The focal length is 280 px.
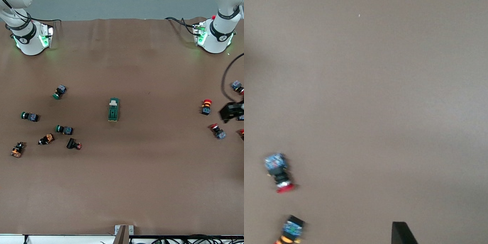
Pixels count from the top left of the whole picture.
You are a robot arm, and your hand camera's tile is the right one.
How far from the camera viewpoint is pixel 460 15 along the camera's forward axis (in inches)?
22.45

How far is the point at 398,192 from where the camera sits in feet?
1.907

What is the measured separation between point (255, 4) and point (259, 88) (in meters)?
0.168

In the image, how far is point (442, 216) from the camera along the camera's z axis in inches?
23.27

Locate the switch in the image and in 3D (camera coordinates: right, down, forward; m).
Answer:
[290, 234], at (-0.156, 0.233, 0.543)

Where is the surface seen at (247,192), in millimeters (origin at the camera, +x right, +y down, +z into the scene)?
(-254, 151, 558)

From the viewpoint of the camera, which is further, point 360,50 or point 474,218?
point 474,218

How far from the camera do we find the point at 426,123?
1.894ft

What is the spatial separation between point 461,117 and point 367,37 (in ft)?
0.816

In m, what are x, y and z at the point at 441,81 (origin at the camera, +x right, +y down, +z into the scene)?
(0.147, -0.080, 0.575)

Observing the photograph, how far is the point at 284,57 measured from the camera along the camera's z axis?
54.8 cm

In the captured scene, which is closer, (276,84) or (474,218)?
(276,84)

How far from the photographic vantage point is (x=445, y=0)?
0.566m

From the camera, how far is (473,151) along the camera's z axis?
1.928 ft

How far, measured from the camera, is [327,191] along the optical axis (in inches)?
22.45

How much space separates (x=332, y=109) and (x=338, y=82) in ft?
0.184

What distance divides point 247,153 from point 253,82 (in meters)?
0.149
